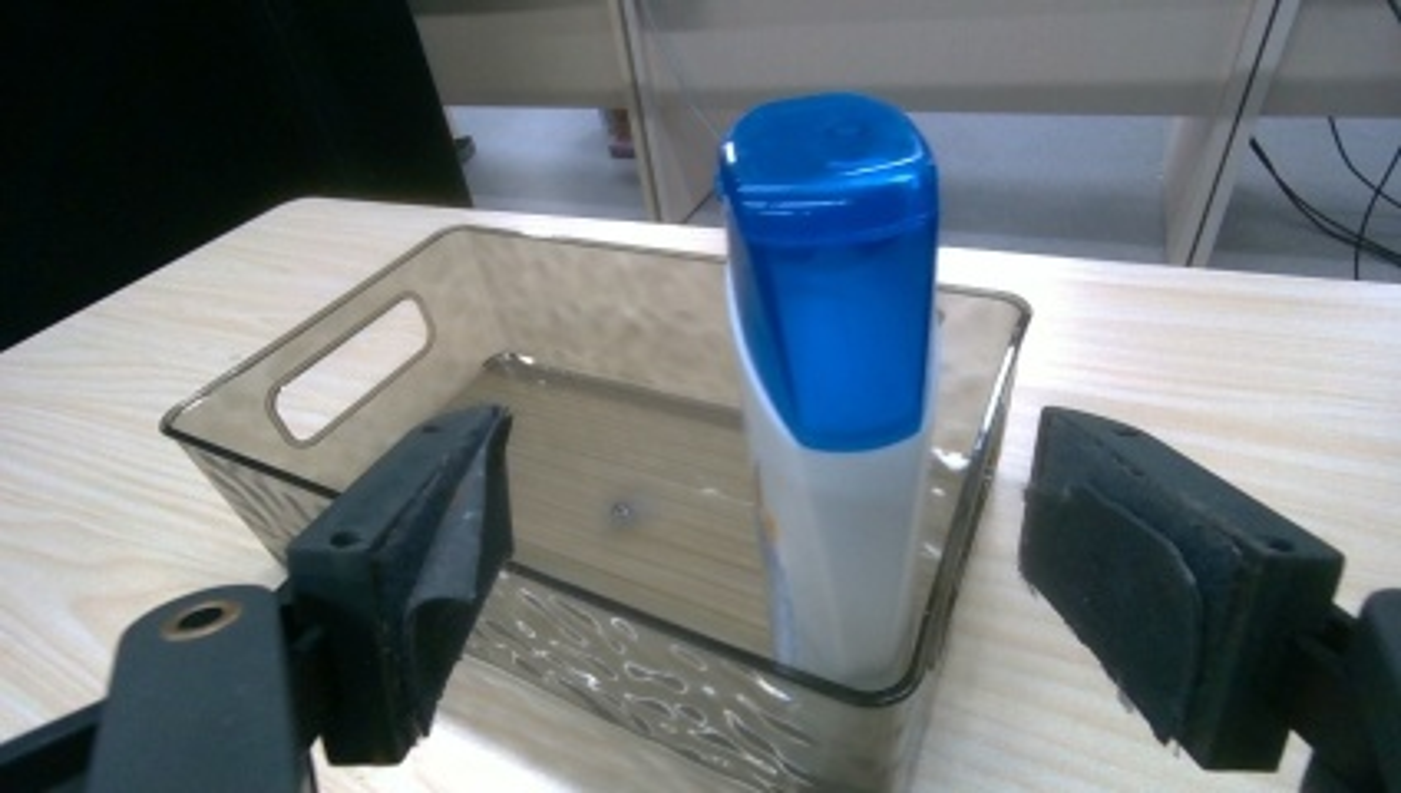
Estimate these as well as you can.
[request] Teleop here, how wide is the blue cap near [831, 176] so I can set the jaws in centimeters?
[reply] 3.0 centimeters
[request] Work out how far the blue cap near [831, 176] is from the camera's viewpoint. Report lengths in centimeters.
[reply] 10.1 centimeters
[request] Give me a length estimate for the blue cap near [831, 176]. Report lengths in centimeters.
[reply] 5.8 centimeters
